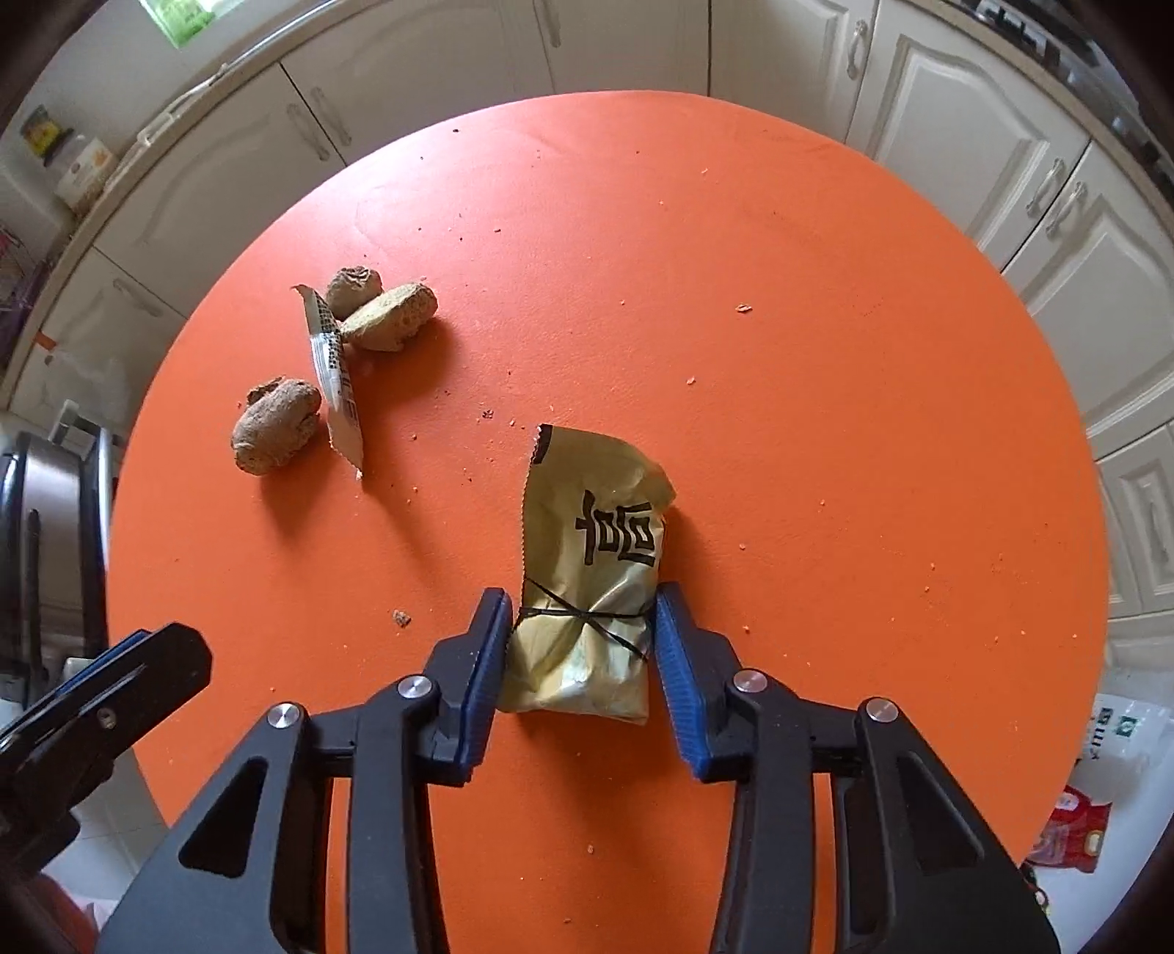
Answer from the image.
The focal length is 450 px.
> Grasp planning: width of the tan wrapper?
0.032m.
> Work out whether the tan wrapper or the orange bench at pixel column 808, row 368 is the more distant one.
The orange bench.
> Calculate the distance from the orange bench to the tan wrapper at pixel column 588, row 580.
0.100m.
